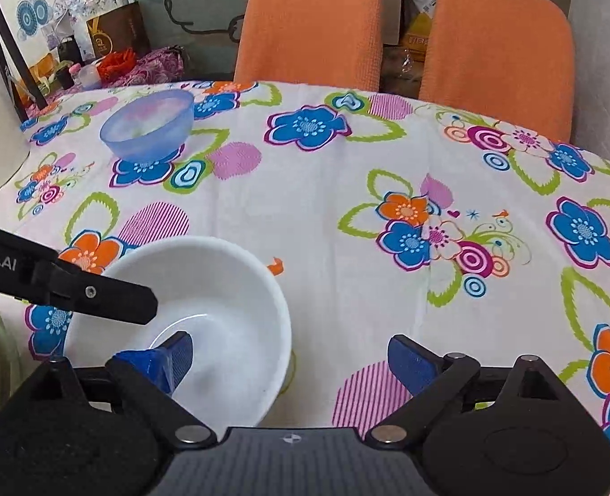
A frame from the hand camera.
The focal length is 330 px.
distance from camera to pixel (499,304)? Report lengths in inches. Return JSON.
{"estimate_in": 7.6}

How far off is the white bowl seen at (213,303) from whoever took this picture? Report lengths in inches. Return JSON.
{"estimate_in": 6.6}

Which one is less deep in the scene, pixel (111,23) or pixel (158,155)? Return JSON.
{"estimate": "pixel (158,155)"}

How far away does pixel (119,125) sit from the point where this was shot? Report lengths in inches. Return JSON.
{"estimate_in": 12.3}

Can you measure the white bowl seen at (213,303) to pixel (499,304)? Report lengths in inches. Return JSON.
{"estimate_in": 7.0}

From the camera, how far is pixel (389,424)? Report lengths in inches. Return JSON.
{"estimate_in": 2.4}

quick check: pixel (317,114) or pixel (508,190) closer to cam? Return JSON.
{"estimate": "pixel (508,190)"}

